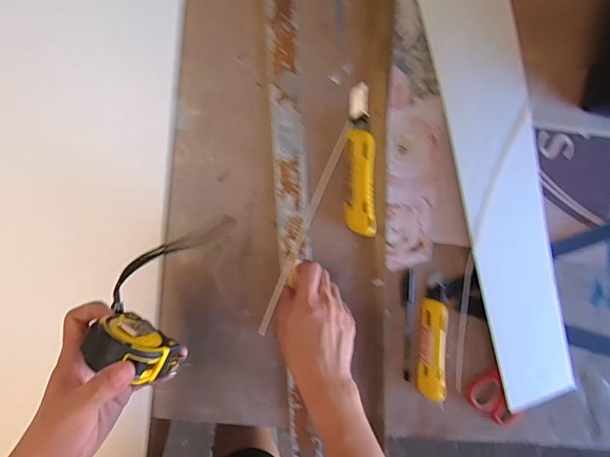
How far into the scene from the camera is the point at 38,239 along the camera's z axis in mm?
862

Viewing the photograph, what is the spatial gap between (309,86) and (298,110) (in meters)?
0.033

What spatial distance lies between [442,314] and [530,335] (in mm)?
123

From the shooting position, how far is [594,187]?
0.531 metres

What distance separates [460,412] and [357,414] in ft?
0.693

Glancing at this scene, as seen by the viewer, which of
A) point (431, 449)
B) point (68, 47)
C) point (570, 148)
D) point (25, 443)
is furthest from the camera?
point (431, 449)

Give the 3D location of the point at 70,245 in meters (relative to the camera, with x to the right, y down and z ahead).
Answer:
(-0.529, 0.038, 0.900)

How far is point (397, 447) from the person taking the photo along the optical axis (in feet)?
4.411

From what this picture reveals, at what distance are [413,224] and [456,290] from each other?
0.102 m

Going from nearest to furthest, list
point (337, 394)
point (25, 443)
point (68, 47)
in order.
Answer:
point (25, 443) → point (337, 394) → point (68, 47)

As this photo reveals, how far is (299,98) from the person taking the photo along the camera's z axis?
48.9 cm

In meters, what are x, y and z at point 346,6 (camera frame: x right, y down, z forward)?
(0.052, -0.274, 0.492)

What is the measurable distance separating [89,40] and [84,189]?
318 mm

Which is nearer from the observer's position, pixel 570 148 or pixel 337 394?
pixel 337 394

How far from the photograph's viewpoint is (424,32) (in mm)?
477

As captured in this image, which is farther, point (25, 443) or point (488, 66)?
point (488, 66)

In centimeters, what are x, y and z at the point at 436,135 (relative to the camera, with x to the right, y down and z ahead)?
(16.5, -11.6, 50.1)

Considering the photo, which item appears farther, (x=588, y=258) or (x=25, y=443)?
(x=588, y=258)

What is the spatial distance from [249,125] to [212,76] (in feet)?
0.236

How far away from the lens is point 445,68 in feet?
1.569

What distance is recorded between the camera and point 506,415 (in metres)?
0.526

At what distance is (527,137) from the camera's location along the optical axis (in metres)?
0.490

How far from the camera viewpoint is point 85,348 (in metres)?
0.330
